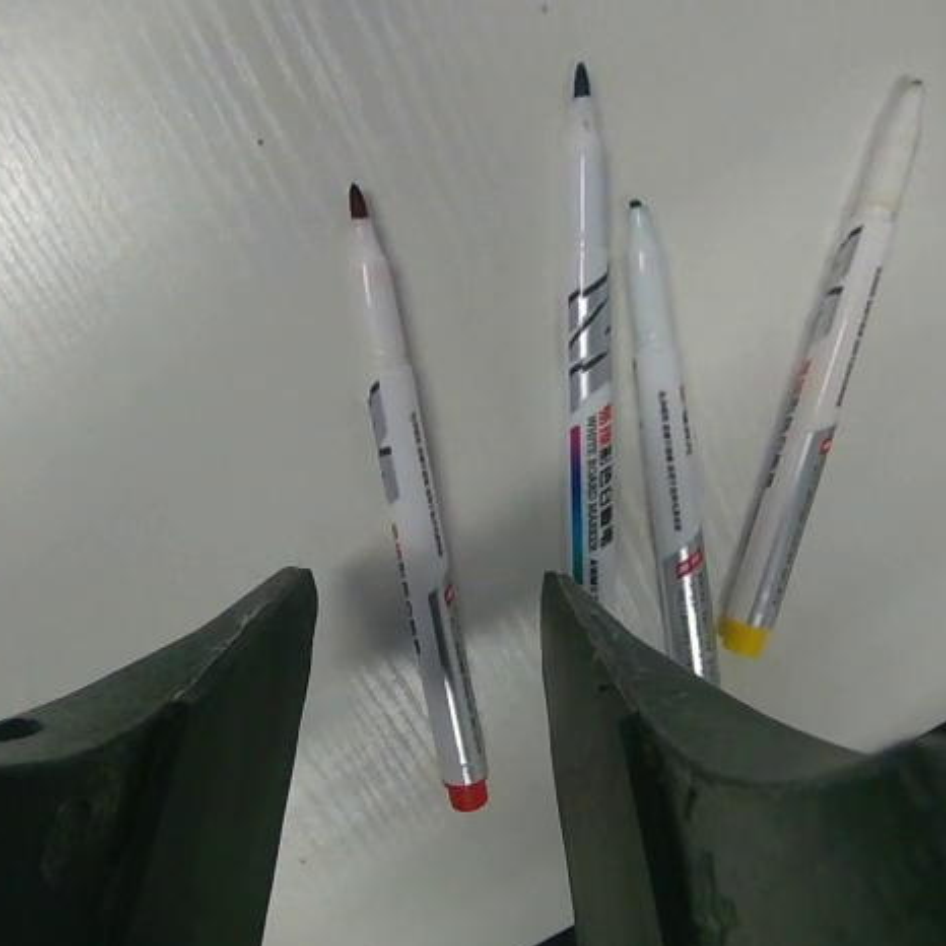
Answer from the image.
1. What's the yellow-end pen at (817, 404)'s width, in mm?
It measures about 11mm.
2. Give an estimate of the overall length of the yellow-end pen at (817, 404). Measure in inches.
Around 5.1in, longest side.
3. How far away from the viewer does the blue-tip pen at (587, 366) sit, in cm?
Maybe 16.6cm.
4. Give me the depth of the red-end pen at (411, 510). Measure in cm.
I'd say 16.8cm.
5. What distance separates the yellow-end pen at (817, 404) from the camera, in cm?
17.3cm.
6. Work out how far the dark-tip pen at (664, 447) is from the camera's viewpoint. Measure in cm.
Approximately 17.0cm.
